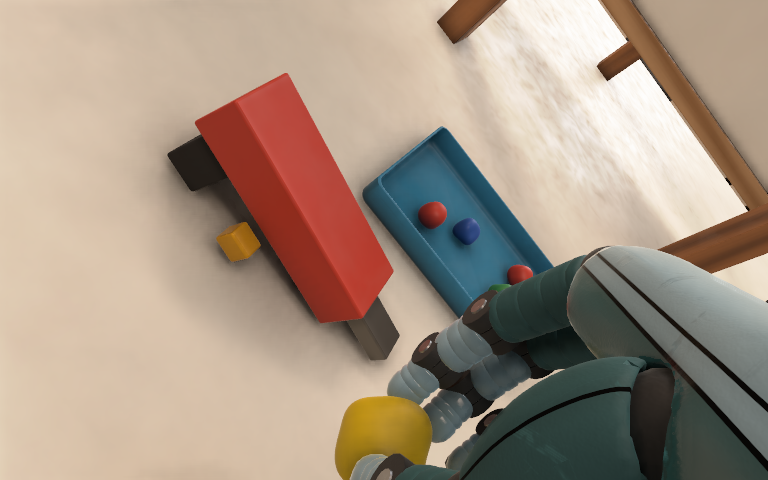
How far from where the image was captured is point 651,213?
0.992m

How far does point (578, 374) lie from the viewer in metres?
0.079

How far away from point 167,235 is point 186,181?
0.042 metres

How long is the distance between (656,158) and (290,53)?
1005mm

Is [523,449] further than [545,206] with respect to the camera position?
No

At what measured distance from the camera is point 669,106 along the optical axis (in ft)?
5.098

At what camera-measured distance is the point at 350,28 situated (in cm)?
58.1

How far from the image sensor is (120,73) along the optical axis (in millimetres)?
361

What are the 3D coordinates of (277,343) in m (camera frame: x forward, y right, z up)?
(0.348, -0.072, -0.070)

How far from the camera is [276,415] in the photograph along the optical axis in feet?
1.066

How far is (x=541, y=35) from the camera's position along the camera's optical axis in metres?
1.034

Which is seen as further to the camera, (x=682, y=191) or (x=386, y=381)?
(x=682, y=191)

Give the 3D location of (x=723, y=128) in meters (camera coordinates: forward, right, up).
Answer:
(0.914, 0.602, 0.198)

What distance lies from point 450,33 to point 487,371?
2.211ft

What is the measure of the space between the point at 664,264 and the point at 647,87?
160.3 cm

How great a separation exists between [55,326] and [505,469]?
26.8cm

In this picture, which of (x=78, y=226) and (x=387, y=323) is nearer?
(x=78, y=226)

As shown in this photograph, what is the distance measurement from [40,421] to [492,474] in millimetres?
251

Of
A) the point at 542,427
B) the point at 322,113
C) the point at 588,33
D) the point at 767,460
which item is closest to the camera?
the point at 767,460

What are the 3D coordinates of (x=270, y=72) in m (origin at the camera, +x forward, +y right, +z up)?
(0.462, -0.102, 0.150)

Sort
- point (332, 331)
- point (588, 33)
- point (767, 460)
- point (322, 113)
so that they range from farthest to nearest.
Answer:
1. point (588, 33)
2. point (322, 113)
3. point (332, 331)
4. point (767, 460)

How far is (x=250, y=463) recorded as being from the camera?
30.2cm

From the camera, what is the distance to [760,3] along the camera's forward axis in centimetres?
81.1
